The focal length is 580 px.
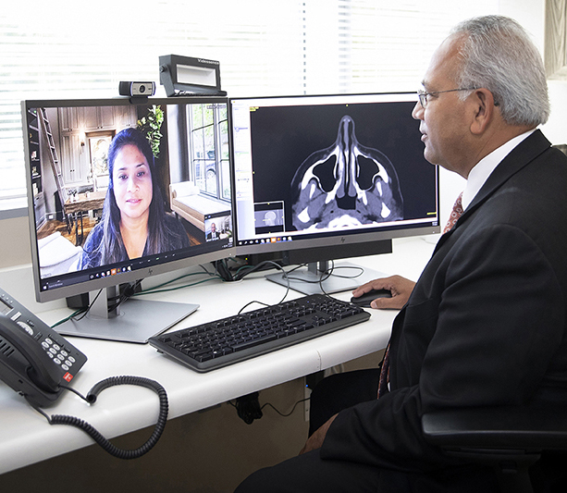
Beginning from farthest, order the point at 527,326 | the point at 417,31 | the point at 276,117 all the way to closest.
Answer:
the point at 417,31 > the point at 276,117 > the point at 527,326

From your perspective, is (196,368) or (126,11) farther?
(126,11)

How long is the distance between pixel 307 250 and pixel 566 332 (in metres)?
0.89

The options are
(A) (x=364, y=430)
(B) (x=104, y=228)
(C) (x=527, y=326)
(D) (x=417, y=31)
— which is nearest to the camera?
(C) (x=527, y=326)

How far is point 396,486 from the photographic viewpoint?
1097mm

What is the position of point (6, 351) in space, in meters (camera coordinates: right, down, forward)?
(-0.49, 0.19, 1.03)

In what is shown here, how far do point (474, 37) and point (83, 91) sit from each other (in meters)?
1.25

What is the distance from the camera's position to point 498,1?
2.80m

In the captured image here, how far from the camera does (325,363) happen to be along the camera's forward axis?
4.32ft

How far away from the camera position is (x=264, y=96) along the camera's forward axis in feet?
5.40

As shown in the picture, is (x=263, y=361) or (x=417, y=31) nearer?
(x=263, y=361)

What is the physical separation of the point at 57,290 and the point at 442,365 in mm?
834

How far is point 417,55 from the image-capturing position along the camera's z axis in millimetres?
2703

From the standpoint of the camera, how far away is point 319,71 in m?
2.43

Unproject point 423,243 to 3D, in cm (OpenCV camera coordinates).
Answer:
(57, -1, 236)

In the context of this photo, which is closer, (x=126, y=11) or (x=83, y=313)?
(x=83, y=313)

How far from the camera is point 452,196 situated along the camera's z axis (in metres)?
2.18

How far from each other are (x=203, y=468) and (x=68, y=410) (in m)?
1.07

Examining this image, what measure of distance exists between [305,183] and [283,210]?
106 mm

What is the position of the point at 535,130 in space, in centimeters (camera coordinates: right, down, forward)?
(53, -24, 122)

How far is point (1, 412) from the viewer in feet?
3.42

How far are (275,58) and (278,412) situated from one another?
1.39 m

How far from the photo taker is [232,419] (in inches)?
80.7
